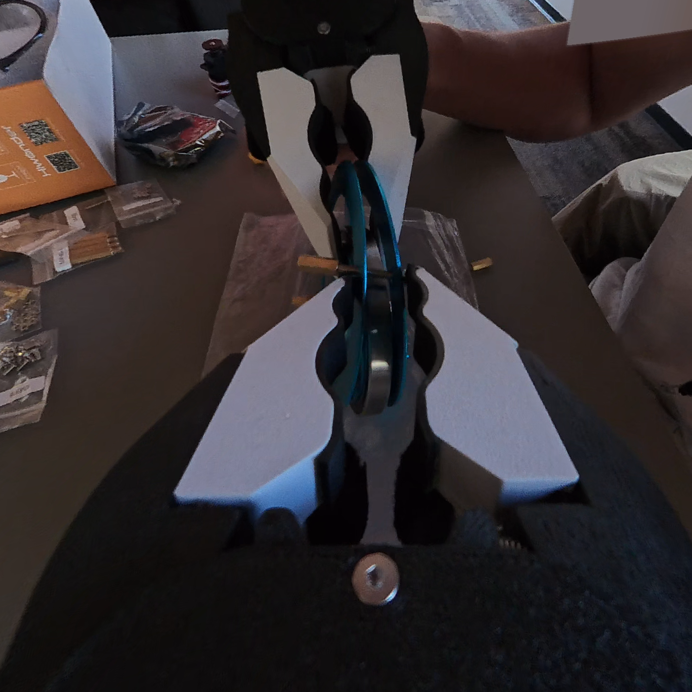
* **lens-to-spot at (305, 511) distance:** 8cm
* **closer to camera (the spot at (22, 338) vs the spot at (506, 417)):** the spot at (506, 417)
* **the spot at (10, 166) depth (from camera):** 31cm
